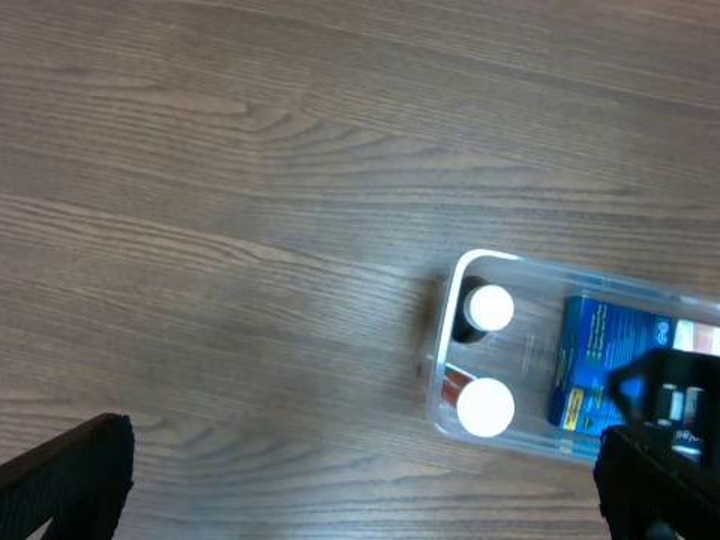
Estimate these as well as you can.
<question>distance from pixel (543,279) to pixel (408,252) (cm)?</question>
<answer>11.8</answer>
<question>Distance from pixel (522,474) to pixel (230,177) (cm)?</question>
<answer>36.8</answer>
<question>What's the distance from my viewpoint to pixel (230,177) (cm)?</question>
<answer>43.2</answer>
<question>Please tell me the depth of pixel (543,279) as seen from the camera. Report lengths in cm.</question>
<answer>41.6</answer>
<question>What depth does the camera see pixel (408,252) at (cm)?</question>
<answer>43.7</answer>
<question>How far is pixel (594,248) from me, looking through this camera (cm)?</question>
<answer>45.0</answer>
<question>Tell me the distance between the camera and pixel (549,468). Report lengths in cm.</question>
<answer>42.8</answer>
<question>Could you work out the distance between pixel (549,468) and pixel (594,248) (cm)?</question>
<answer>20.4</answer>
